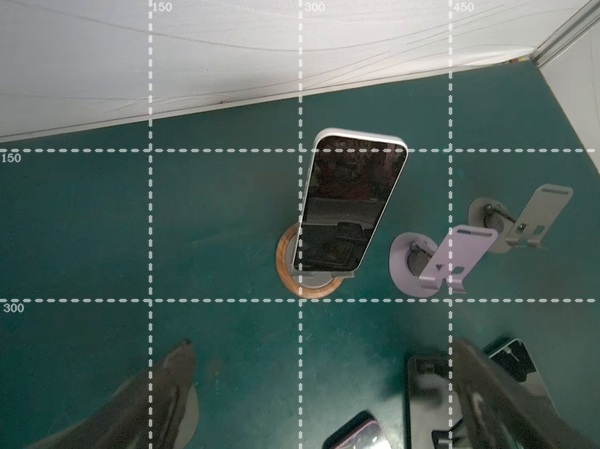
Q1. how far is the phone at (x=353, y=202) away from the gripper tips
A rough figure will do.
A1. Approx. 130 mm.

